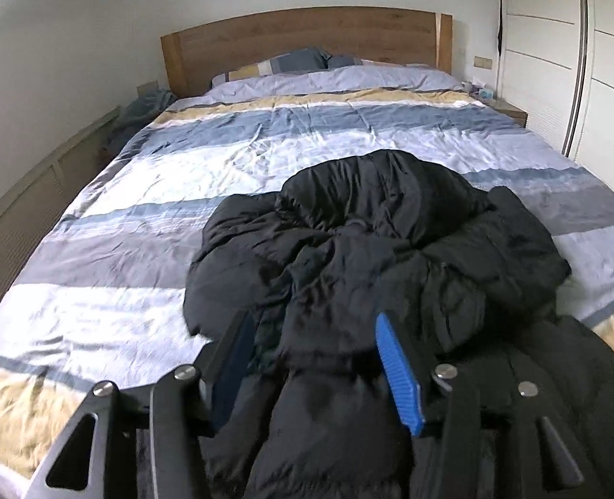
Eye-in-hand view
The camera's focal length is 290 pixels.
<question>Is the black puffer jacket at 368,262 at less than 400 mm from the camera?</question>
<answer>Yep.</answer>
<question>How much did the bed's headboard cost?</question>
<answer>The photo can't tell me its price.</answer>
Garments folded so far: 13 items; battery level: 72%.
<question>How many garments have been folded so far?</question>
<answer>13 items.</answer>
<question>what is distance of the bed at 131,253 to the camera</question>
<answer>About 491 mm.</answer>
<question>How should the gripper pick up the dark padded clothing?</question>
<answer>Pinch a fold gently and lift slowly.</answer>
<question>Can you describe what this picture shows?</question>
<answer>A black puffy garment lies on a bed with striped bedding and a wooden headboard, with the gripper's two fingers in front of it.</answer>
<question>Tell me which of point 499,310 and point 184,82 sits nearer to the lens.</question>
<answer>Point 499,310.</answer>
